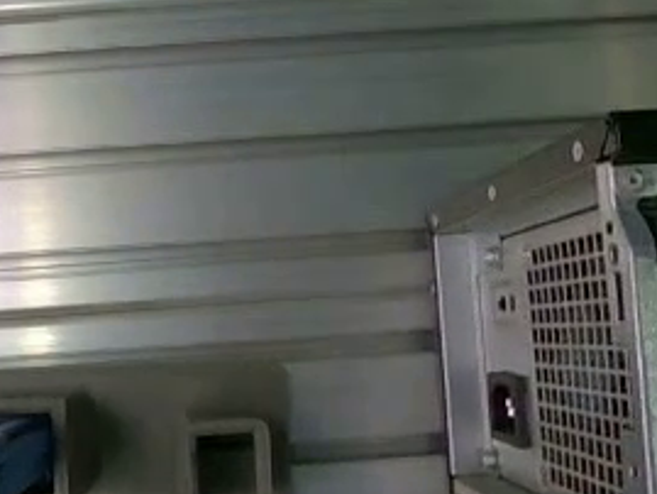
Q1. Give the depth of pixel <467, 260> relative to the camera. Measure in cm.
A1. 37.5 cm

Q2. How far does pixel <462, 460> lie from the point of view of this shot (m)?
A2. 0.369 m

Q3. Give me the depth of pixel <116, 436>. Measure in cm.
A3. 36.0 cm

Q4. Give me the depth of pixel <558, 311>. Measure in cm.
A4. 29.5 cm

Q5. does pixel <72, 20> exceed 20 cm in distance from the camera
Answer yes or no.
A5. Yes

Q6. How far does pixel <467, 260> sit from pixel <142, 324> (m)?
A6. 0.127 m

